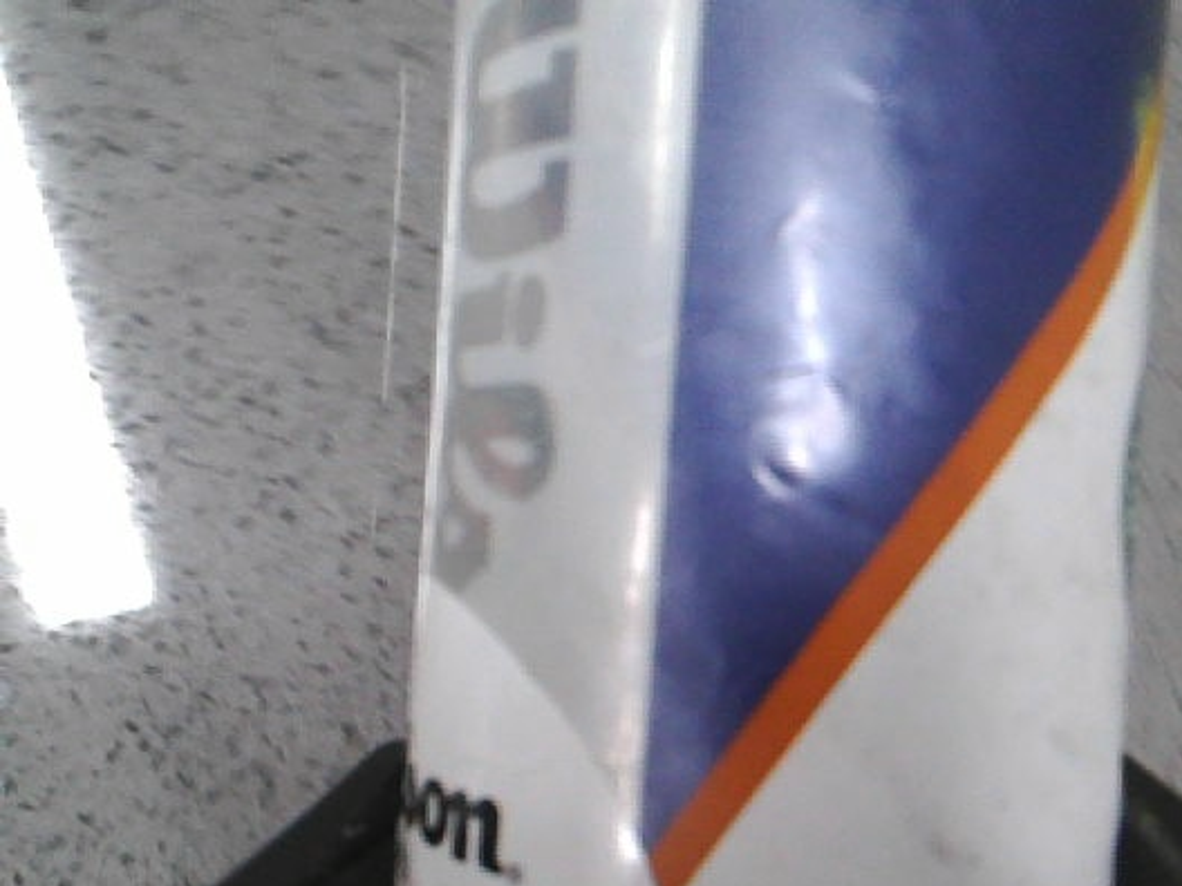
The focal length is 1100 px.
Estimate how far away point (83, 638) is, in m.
0.180
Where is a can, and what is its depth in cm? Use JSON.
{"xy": [764, 781], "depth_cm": 8.7}
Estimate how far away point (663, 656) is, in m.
0.088
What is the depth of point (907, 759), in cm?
8.7
